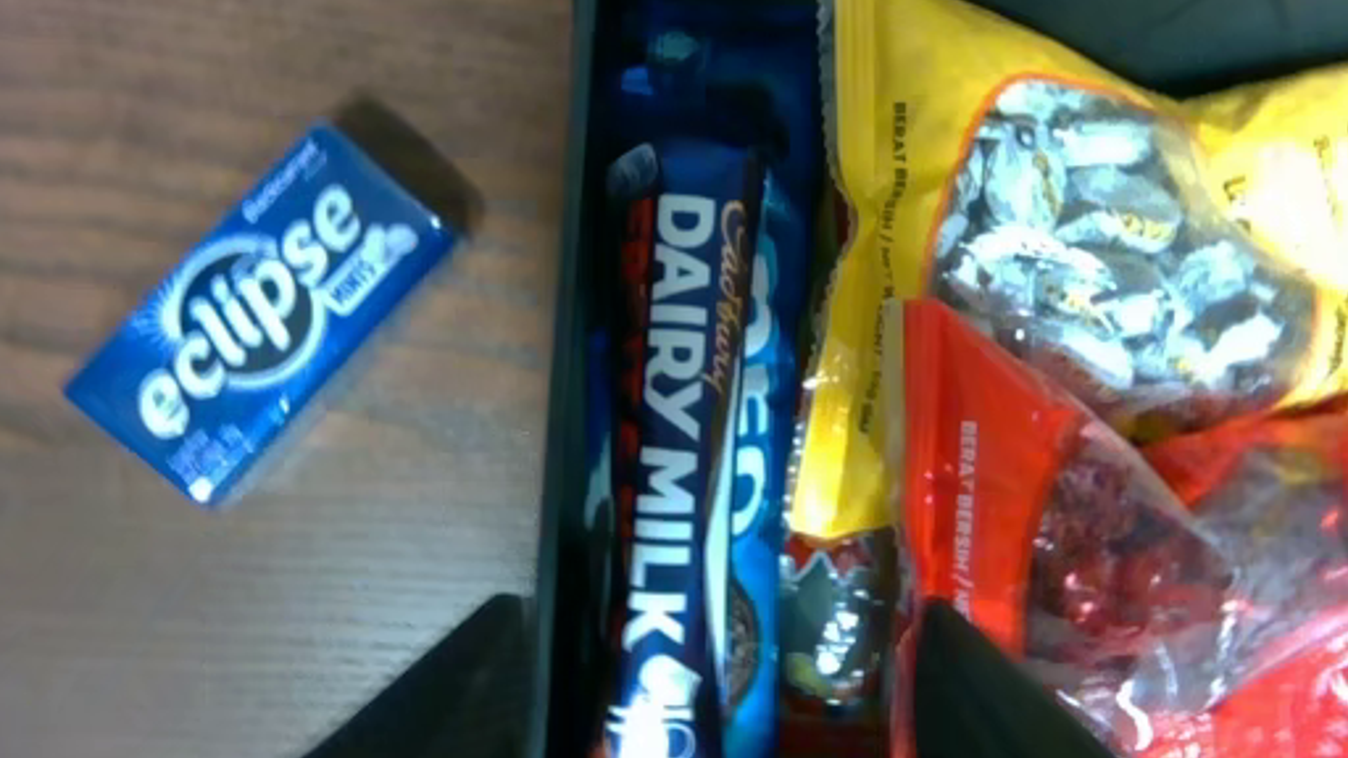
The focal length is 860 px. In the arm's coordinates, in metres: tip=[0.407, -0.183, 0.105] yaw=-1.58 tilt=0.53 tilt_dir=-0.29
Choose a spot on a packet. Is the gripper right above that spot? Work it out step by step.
Packet: at (1251, 243)
Going straight down, the gripper lands at: (663, 565)
Error right in the image ≈ 0.118 m
Error up in the image ≈ 0.058 m
Image right, in the arm's axes = (cos(yaw), sin(yaw)) = (cos(-1.58), sin(-1.58)) = (-0.009, -1.000)
Image up, in the arm's axes = (-sin(yaw), cos(yaw)) = (1.000, -0.009)
Move = error right * image right + error up * image up = 0.118 * (-0.009, -1.000) + 0.058 * (1.000, -0.009) = (0.057, -0.119) m
Goal = tip + move = (0.407, -0.183) + (0.057, -0.119) = (0.464, -0.302) m
Length of the move = sqrt(0.057^2 + (-0.119)^2) = 0.132 m
Lined up (within 0.02 m)? 0.132 >= 0.02, so no
